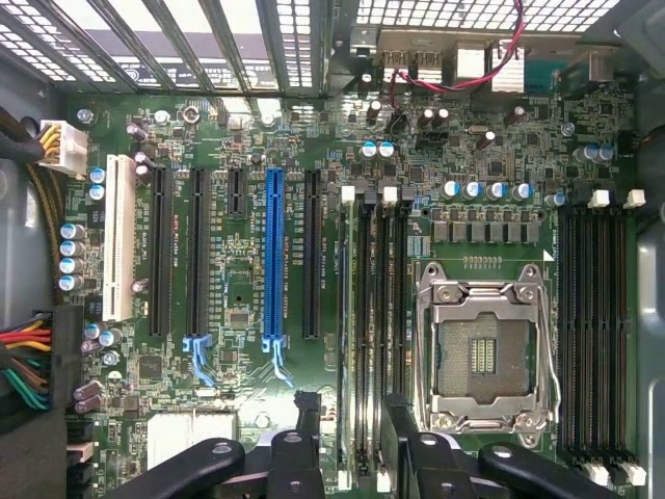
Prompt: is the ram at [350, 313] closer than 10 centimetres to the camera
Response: No.

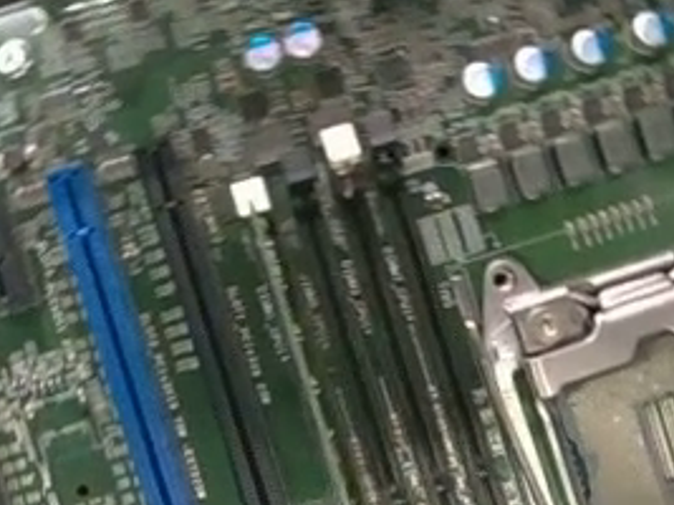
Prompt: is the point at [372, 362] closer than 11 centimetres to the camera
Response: No.

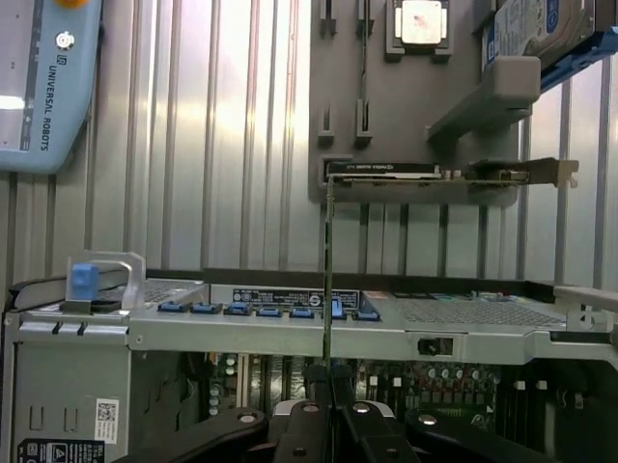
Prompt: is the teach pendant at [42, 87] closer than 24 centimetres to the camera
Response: No.

